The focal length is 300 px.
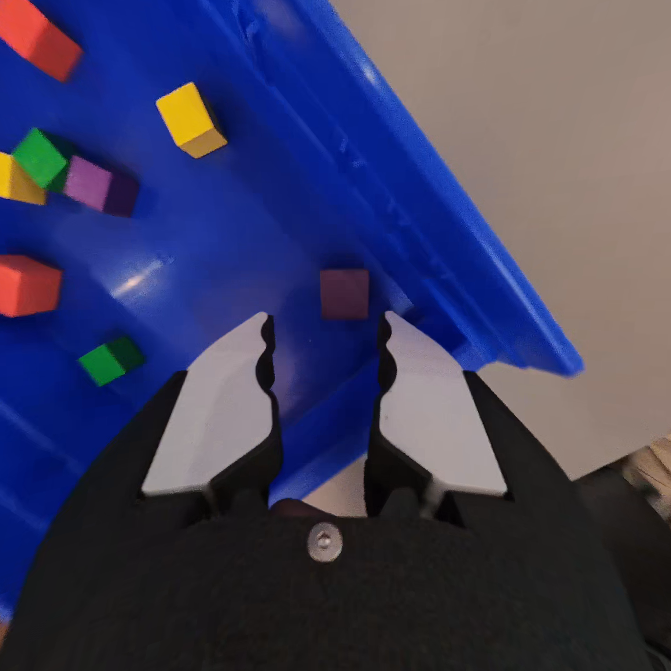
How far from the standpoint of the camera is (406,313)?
18.2cm

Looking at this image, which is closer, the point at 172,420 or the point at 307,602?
the point at 307,602

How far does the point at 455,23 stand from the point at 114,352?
25.0 cm

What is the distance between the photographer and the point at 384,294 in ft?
0.590

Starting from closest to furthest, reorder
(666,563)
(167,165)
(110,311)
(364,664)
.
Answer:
1. (364,664)
2. (167,165)
3. (110,311)
4. (666,563)

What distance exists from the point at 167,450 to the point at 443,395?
0.234ft

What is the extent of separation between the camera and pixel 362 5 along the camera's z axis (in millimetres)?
145

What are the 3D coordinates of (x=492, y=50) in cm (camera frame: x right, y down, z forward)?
(7.8, -14.2, 15.0)

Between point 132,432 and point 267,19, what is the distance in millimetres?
113

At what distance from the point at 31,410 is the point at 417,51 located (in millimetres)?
273

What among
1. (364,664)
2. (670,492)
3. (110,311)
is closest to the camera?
(364,664)

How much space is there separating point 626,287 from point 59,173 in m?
0.316

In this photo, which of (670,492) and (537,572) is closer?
(537,572)

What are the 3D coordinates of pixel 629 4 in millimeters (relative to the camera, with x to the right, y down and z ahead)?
(139, -157, 144)

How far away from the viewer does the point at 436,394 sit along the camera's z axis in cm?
8.3

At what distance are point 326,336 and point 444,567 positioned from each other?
0.147 metres

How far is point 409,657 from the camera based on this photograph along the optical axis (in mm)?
38

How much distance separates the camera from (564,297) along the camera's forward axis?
7.09 inches

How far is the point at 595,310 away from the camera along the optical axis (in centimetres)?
18.2

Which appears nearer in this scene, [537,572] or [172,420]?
[537,572]

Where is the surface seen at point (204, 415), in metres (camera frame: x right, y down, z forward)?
(-0.034, 0.021, 0.075)

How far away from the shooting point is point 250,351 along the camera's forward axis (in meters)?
0.099

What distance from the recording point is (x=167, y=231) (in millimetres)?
171
